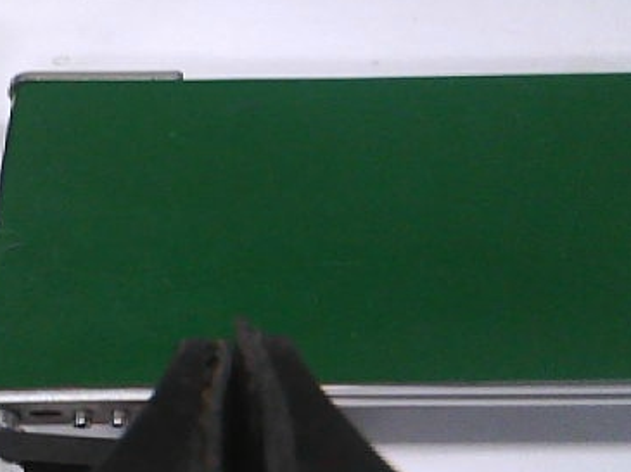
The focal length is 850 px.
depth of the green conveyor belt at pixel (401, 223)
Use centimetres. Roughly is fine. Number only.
35

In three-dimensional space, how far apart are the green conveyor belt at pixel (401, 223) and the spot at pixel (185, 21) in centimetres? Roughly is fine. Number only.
22

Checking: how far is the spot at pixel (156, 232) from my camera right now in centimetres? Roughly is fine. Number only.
34

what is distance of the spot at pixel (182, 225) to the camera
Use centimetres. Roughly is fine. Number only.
34

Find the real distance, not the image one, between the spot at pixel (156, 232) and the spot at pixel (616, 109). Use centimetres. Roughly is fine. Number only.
21

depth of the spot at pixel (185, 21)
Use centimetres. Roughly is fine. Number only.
49

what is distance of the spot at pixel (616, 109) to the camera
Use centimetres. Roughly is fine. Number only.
39

